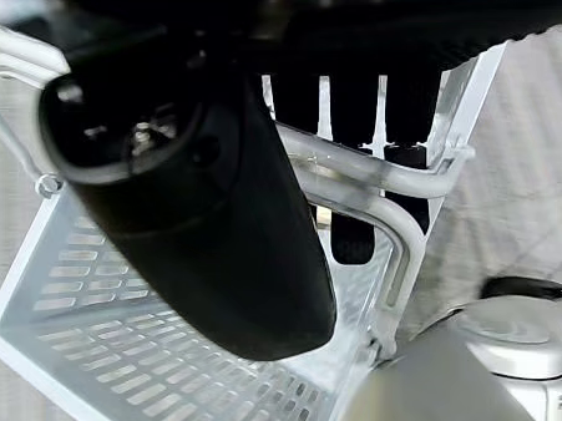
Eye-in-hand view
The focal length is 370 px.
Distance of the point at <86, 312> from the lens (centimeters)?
36.2
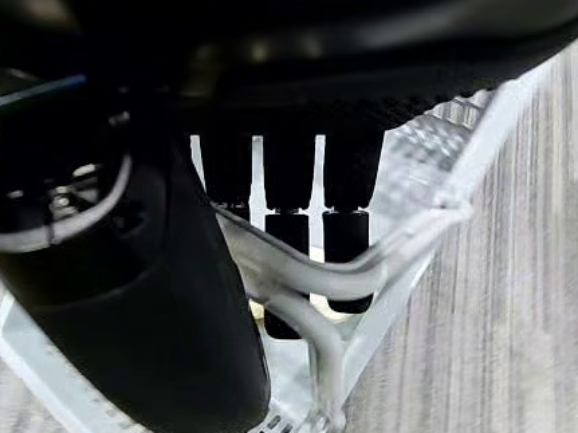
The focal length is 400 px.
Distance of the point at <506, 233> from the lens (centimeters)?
72.4
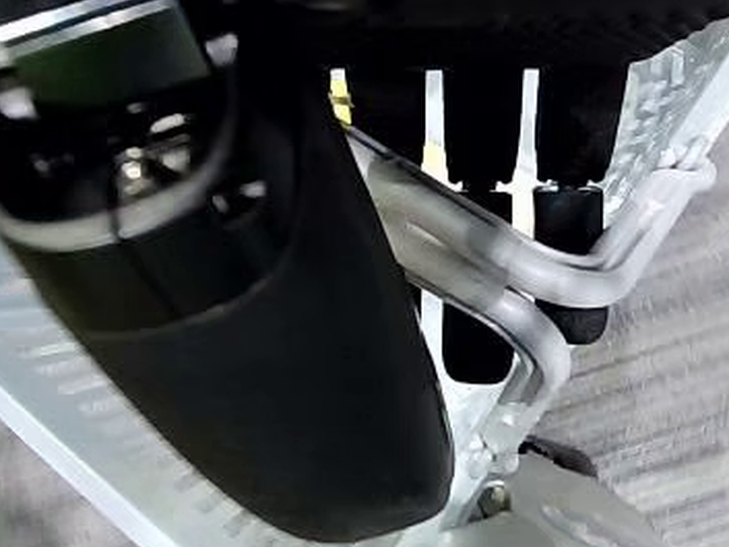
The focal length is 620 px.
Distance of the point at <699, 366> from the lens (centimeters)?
58.0
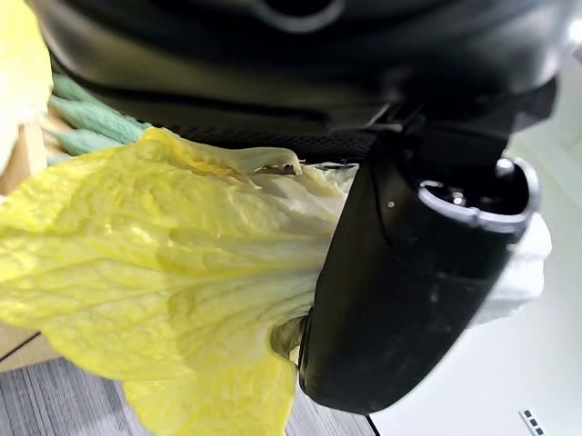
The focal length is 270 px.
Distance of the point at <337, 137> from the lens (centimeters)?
7.1
